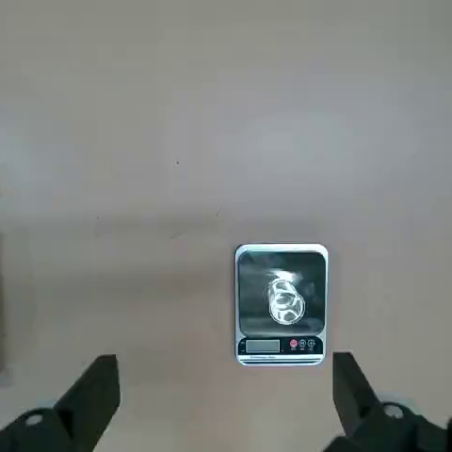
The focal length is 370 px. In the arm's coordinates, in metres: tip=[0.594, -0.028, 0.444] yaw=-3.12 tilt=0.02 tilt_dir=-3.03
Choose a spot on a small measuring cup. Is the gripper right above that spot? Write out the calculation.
Small measuring cup: pixel (283, 298)
Where the gripper would land: (238, 231)
Offset right in the picture ≈ 0.070 m
Offset up in the picture ≈ -0.104 m
Picture right, in the arm's axes = (cos(yaw), sin(yaw)) = (cos(-3.12), sin(-3.12)) = (-1.000, -0.022)
Picture up, in the arm's axes = (-sin(yaw), cos(yaw)) = (0.022, -1.000)
Move = offset right * picture right + offset up * picture up = 0.070 * (-1.000, -0.022) + (-0.104) * (0.022, -1.000) = (-0.072, 0.102) m
Target = tip + move = (0.594, -0.028) + (-0.072, 0.102) = (0.522, 0.074) m
Length of the move = sqrt((-0.072)^2 + 0.102^2) = 0.125 m
Lined up (within 0.02 m)? 0.125 >= 0.02, so no
